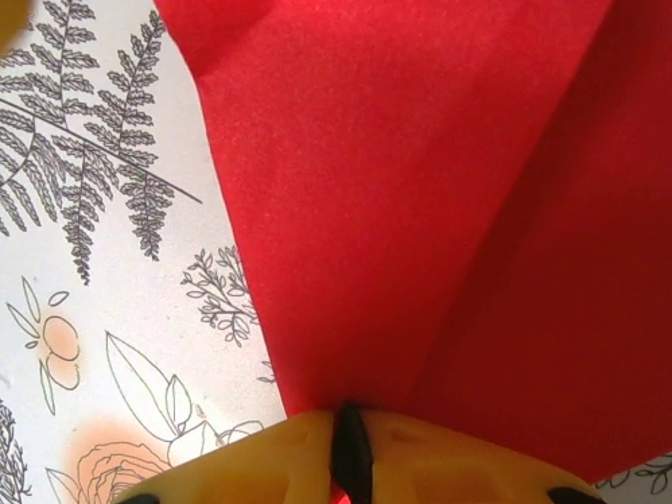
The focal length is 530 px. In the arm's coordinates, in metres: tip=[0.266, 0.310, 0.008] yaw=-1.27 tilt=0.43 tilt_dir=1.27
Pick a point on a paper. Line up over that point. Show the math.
Paper: pixel (449, 179)
Going straight down, the gripper lands at: (351, 431)
Offset right in the image ~ 0.016 m
Offset up in the image ~ 0.045 m
Image right, in the arm's axes = (cos(yaw), sin(yaw)) = (cos(-1.27), sin(-1.27)) = (0.296, -0.955)
Image up, in the arm's axes = (-sin(yaw), cos(yaw)) = (0.955, 0.296)
Move = offset right * image right + offset up * image up = 0.016 * (0.296, -0.955) + 0.045 * (0.955, 0.296) = (0.048, -0.002) m
New position = tip + move = (0.266, 0.310) + (0.048, -0.002) = (0.314, 0.308) m
Distance to move = sqrt(0.048**2 + (-0.002)**2) = 0.048 m
Lined up before moving (within 0.02 m)? 0.048 >= 0.02, so no
